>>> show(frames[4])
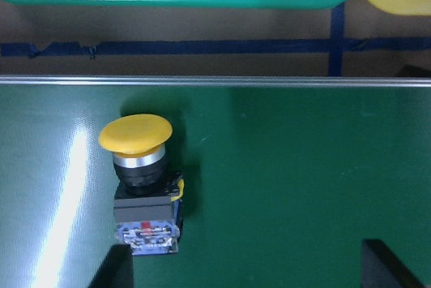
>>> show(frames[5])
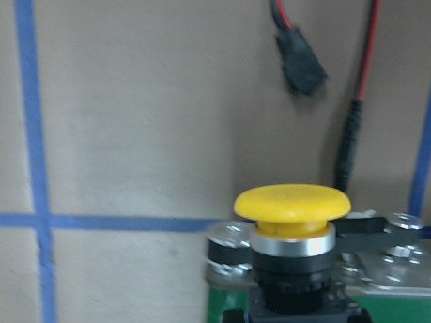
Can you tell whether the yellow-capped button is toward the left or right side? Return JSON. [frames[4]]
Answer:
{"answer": "left"}
